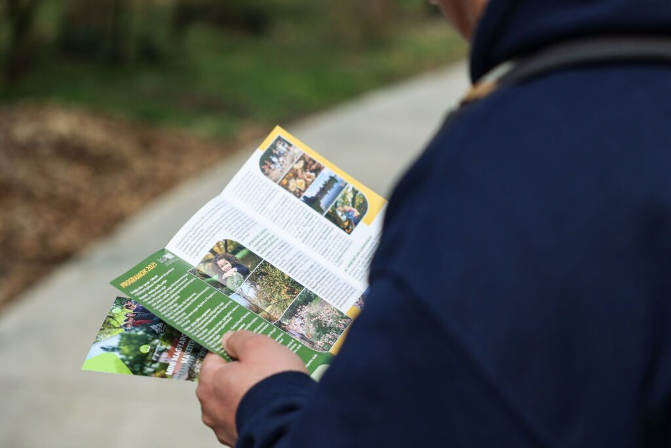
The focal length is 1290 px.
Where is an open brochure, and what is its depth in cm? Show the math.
Pixel: (268, 256)
Edge pixels: (132, 325), (383, 199)
Size in the image = sqrt((383 - 132)^2 + (325 - 199)^2) = 281 px
Physical size ≈ 27.0 cm
Depth = focal length * physical size / size in the image = 1290 * 27.0 / 281 = 124.0 cm
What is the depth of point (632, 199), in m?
0.83
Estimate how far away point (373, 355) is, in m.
0.86
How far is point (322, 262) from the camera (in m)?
1.24
